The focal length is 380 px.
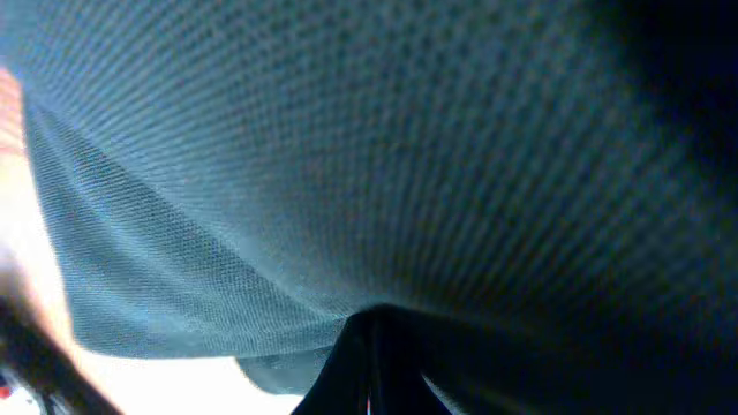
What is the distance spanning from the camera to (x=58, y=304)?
28.1 cm

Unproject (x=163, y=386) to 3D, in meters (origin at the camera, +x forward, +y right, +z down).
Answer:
(0.221, -0.121, 0.108)

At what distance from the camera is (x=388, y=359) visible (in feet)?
0.224

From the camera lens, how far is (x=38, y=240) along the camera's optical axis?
0.846ft

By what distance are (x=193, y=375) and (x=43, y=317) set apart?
0.215 metres

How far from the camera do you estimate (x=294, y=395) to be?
148 mm

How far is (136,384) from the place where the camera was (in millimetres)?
243

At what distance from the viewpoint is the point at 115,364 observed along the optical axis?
253 millimetres

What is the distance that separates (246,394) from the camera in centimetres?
17.3

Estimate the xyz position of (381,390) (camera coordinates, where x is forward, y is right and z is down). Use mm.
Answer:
(62, 3, 30)

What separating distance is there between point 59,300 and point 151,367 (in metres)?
0.118

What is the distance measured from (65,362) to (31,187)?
174 mm

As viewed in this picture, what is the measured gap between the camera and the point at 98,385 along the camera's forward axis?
288 mm

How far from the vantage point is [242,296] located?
0.123m

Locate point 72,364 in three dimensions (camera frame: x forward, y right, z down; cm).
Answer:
(30.9, -24.5, 13.2)
